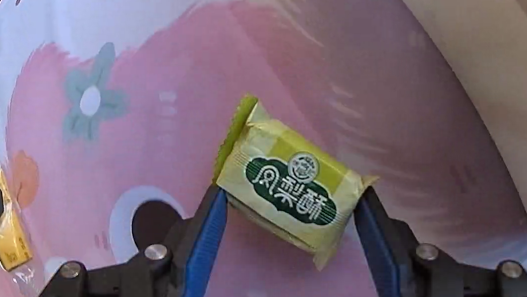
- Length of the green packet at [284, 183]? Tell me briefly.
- Looks like 5.7 centimeters.
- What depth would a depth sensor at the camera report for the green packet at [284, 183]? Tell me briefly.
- Roughly 11.0 centimeters from the viewpoint.
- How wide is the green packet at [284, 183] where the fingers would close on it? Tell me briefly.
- 3.8 centimeters, roughly.
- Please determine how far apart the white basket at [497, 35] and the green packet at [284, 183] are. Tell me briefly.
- Approximately 9.5 centimeters.
